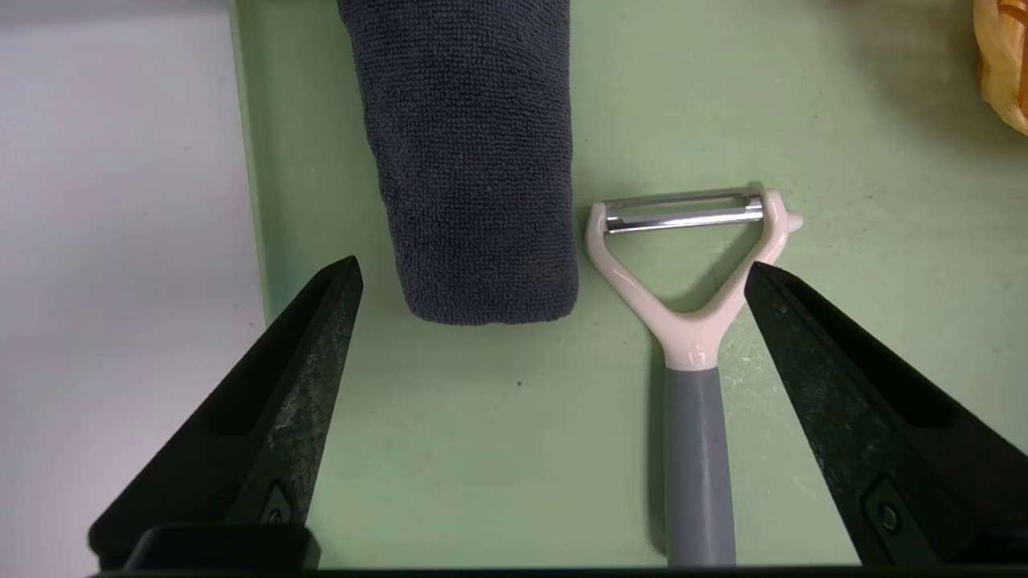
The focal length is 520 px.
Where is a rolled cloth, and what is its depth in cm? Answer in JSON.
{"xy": [475, 161], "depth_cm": 13.8}
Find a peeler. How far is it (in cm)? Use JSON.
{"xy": [695, 321], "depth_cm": 17.4}
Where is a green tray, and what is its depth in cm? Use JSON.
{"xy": [450, 449], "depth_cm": 20.0}
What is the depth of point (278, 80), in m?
0.183
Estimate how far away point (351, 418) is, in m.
0.200
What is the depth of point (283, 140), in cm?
18.6
